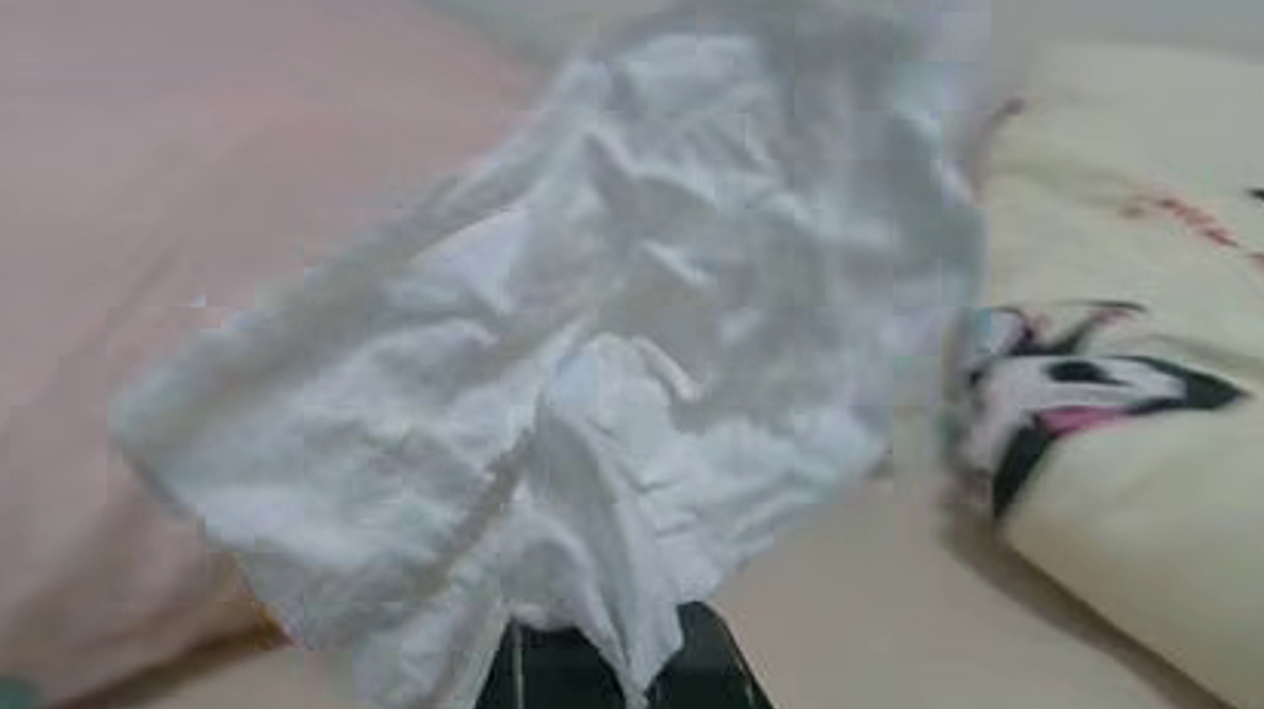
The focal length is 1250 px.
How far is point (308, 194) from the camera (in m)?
0.338
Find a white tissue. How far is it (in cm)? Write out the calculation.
Position in the image: (572, 391)
Endpoints: (281, 622), (942, 133)
Span in pixels = sqrt((942 - 281)^2 + (622 - 133)^2) = 822 px
True span: about 7.3 cm
Distance = focal length * true span / span in pixels = 1250 * 7.3 / 822 = 11.1 cm
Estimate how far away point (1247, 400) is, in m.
0.381
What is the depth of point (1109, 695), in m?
0.346
